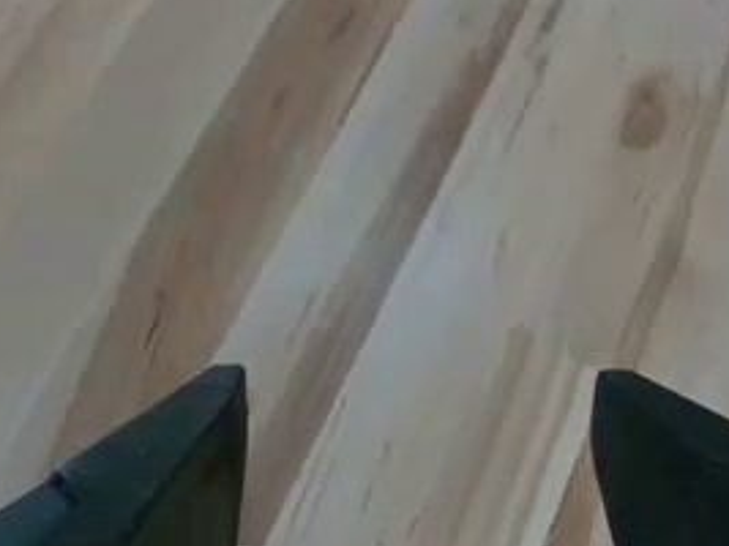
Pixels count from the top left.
I need to know if point (45, 129) is closer than 70 cm to the camera.
Options: No | Yes

Yes

please estimate depth for point (511, 331)
Options: 131 cm | 33 cm | 83 cm | 53 cm

33 cm

Is point (176, 257) at less than 16 cm from the camera?
Options: Yes | No

No

depth from camera for point (541, 83)
Options: 36 cm | 67 cm | 11 cm | 20 cm

36 cm

Distance of point (214, 479) from the lens?
Options: 5 cm | 31 cm | 9 cm | 16 cm

9 cm

